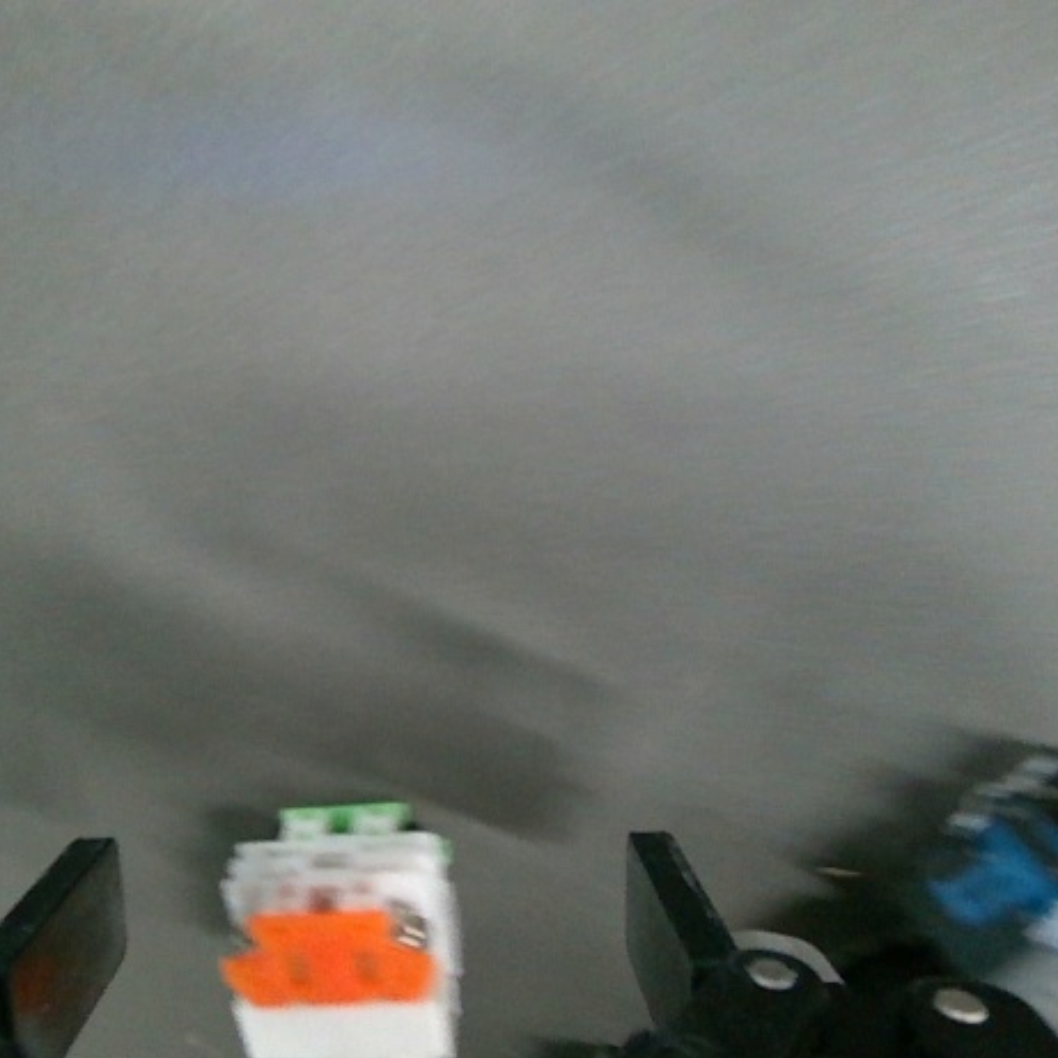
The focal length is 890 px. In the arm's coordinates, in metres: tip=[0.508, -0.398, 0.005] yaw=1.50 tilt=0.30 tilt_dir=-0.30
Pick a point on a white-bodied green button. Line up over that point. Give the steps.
White-bodied green button: pixel (340, 967)
Spot straight below the gripper: (378, 896)
Gap right in the picture ≈ -0.004 m
Gap up in the picture ≈ 0.002 m
Picture right, in the arm's axes = (cos(yaw), sin(yaw)) = (cos(1.50), sin(1.50)) = (0.071, 0.997)
Picture up, in the arm's axes = (-sin(yaw), cos(yaw)) = (-0.997, 0.071)
Move = gap right × picture right + gap up × picture up = -0.004 × (0.071, 0.997) + 0.002 × (-0.997, 0.071) = (-0.002, -0.004) m
Goal = tip + move = (0.508, -0.398) + (-0.002, -0.004) = (0.506, -0.402) m
Length of the move = √((-0.002)² + (-0.004)²) = 0.004 m
Lined up already (within 0.02 m)? 0.004 < 0.02, so yes
